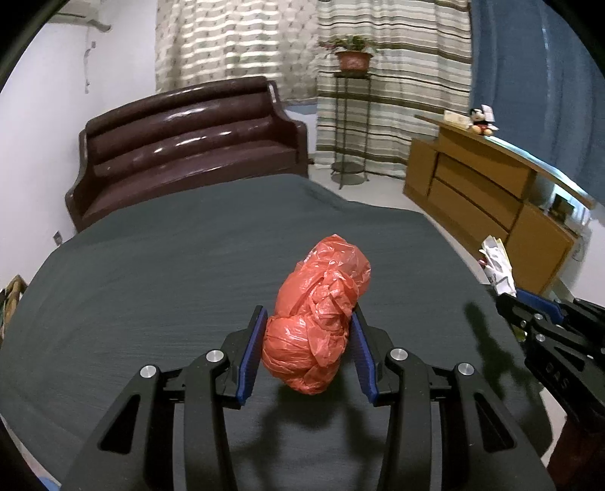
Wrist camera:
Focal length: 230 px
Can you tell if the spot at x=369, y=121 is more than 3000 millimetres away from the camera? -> No.
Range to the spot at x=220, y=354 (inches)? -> 2.9
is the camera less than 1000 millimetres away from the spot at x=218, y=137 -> No.
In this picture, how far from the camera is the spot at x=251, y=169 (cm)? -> 150.9
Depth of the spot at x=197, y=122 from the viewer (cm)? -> 153.3
